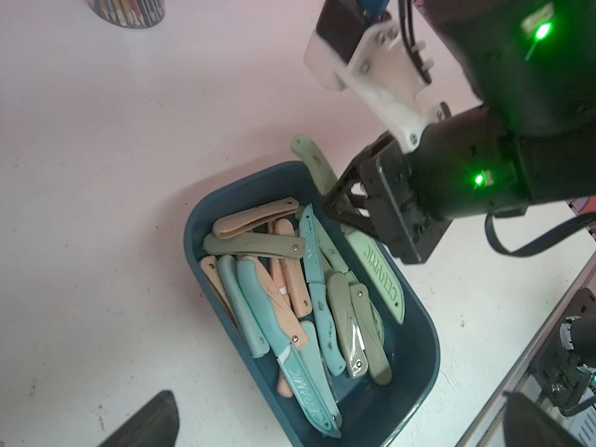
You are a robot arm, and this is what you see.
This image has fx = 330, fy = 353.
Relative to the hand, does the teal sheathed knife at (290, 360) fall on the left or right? left
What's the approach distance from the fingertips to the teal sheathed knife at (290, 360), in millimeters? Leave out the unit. 149
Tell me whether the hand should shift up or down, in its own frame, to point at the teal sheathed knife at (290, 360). down
